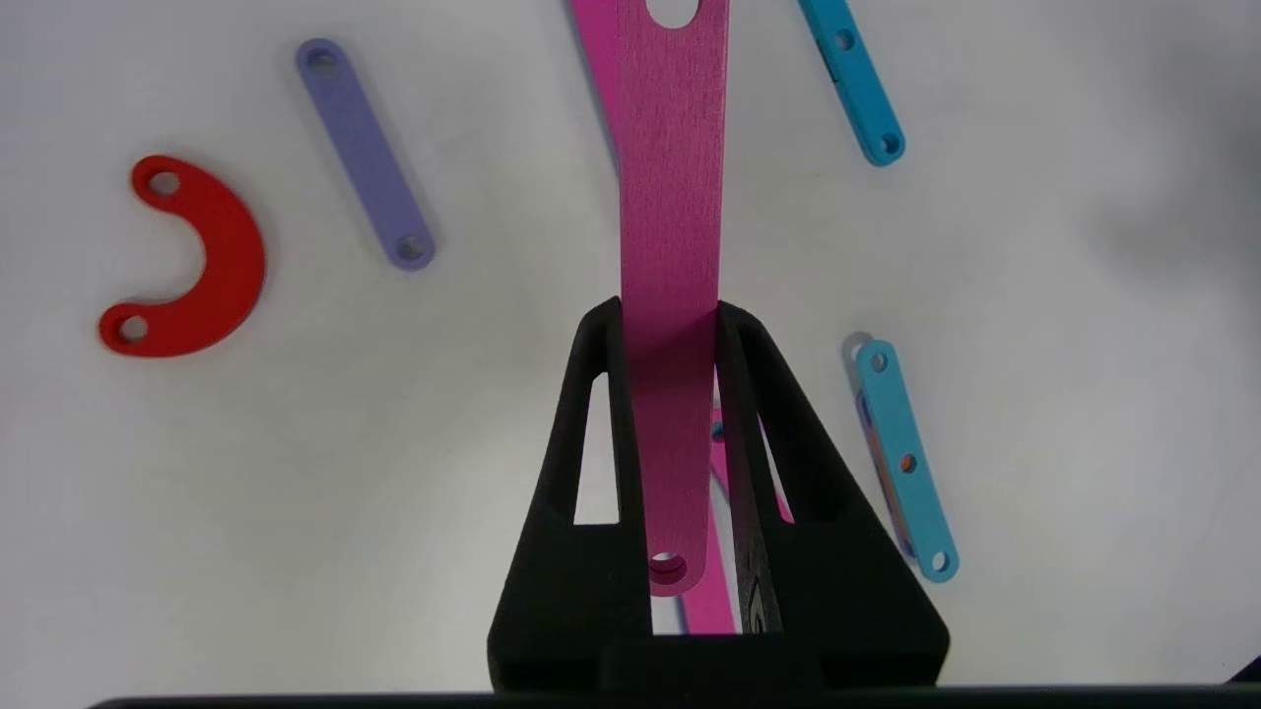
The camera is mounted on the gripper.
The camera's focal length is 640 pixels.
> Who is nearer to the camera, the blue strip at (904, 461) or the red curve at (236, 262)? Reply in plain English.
The red curve, it seems.
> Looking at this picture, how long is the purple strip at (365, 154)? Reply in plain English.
I make the purple strip at (365, 154) about 91 mm.
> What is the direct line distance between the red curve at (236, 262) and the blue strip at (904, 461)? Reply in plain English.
roughly 290 mm
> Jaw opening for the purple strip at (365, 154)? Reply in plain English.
Something like 18 mm.
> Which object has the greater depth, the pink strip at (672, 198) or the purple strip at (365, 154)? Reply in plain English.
the purple strip
